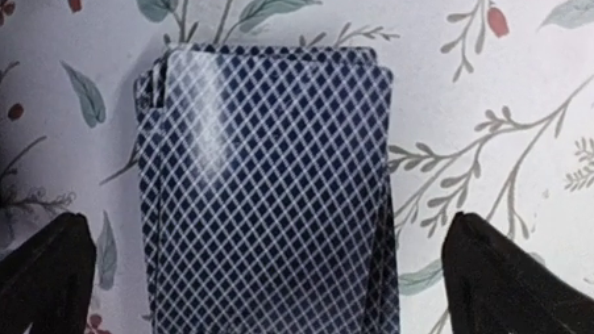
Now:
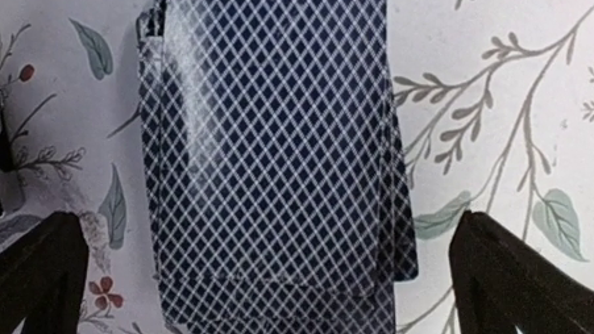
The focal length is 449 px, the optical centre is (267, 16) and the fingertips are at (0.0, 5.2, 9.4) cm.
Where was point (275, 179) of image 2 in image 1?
[269, 246]
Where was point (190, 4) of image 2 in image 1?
[191, 76]
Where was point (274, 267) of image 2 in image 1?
[264, 323]
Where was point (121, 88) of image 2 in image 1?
[114, 138]
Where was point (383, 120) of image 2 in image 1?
[378, 203]
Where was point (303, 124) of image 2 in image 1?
[299, 198]
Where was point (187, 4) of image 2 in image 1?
[189, 76]
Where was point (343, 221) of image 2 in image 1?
[332, 288]
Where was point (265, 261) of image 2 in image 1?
[256, 317]
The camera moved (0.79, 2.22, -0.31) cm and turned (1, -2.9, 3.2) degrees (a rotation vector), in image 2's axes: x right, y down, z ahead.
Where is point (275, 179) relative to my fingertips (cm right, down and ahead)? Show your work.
In image 1: (269, 246)
Lens distortion: too large to triangulate
Estimated depth: about 10.7 cm
Right of the camera: about 0.2 cm
Down from the camera: about 4.1 cm
From the fingertips = (right, down, depth) - fingertips = (0.2, 4.1, 10.7) - (0.0, 5.2, 9.4) = (0.2, -1.1, 1.3) cm
Would closing now pinch that exact spot? no
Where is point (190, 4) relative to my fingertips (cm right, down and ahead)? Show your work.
In image 1: (191, 76)
Lens distortion: small
Without the rotation = (191, 76) rotated by (-1, 2.9, -3.2) degrees = (218, 87)
Shift in y = 87 - 4 = 83 px
Pixels from centre = 87 - 16 = 71 px
Depth = (focal length * move down - pixels from centre * move ahead) / shift = (449 * 2.22 - 71 * (-0.31)) / 83 = (996.78 - (-22.01)) / 83 = 1018.79 / 83 = 12.3 cm
Right of the camera = (x - centre x) * depth / focal length = (190 - 267) * 12.3 / 449 = -2.1 cm
Down from the camera = (y - centre y) * depth / focal length = (4 - 16) * 12.3 / 449 = -0.3 cm
From the fingertips = (right, down, depth) - fingertips = (-2.1, -0.3, 12.3) - (0.0, 5.2, 9.4) = (-2.1, -5.5, 2.9) cm
Would closing now pinch that exact spot? no
